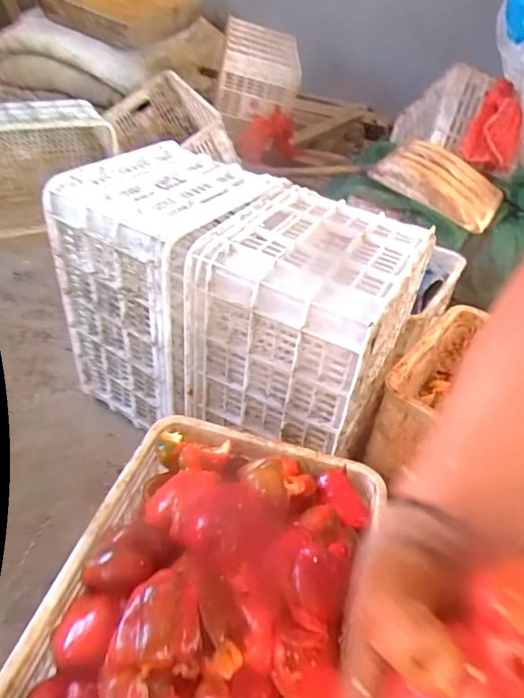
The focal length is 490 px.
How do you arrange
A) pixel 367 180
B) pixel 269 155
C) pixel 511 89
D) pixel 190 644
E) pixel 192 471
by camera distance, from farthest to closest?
pixel 269 155, pixel 511 89, pixel 367 180, pixel 192 471, pixel 190 644

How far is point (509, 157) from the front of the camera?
1647mm

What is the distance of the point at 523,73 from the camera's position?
5.565ft

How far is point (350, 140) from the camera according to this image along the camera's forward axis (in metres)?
2.66

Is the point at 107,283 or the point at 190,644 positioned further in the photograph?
the point at 107,283

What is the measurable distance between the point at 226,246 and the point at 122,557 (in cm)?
43.5

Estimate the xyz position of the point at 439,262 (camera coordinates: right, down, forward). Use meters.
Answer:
(0.461, -0.225, 1.264)

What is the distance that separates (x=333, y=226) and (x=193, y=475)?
0.45m

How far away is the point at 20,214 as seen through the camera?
2.04 metres

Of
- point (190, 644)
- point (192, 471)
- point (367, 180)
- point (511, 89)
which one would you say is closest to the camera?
point (190, 644)

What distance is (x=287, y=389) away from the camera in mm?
756

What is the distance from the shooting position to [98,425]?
110.5 centimetres

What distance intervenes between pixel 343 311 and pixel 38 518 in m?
0.72

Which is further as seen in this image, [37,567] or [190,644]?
[37,567]

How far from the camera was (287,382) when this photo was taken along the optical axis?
76.0 centimetres

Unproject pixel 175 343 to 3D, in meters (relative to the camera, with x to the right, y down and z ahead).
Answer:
(-0.159, -0.011, 0.890)

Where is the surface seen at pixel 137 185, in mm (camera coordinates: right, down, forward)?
(-221, -290, 861)

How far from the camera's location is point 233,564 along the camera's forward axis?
1.796 ft

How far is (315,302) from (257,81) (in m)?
1.75

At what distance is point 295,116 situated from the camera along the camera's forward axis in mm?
2374

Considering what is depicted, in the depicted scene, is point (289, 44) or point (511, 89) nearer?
point (511, 89)

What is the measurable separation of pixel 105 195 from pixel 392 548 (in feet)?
2.50

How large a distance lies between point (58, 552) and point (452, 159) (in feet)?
5.16
